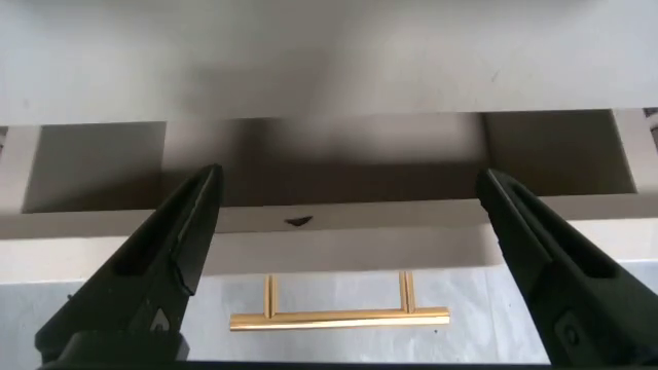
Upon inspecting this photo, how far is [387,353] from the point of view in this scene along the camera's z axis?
0.607m

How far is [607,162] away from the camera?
0.644ft

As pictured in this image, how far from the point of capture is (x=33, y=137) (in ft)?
0.624

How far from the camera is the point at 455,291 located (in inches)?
24.98

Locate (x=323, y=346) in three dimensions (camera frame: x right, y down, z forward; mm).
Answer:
(-8, 299, 613)

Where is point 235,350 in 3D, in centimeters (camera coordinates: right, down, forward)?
(-17.0, 30.9, 61.8)

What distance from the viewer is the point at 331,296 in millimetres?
636

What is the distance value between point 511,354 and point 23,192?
0.721 meters

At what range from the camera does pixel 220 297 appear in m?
0.643

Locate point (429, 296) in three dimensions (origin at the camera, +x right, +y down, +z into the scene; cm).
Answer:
(19.1, 21.3, 63.3)

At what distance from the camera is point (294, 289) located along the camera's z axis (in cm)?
64.0

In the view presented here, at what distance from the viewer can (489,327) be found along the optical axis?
617 mm

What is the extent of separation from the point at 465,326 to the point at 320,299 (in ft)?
0.893

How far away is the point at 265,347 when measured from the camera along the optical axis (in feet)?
2.020
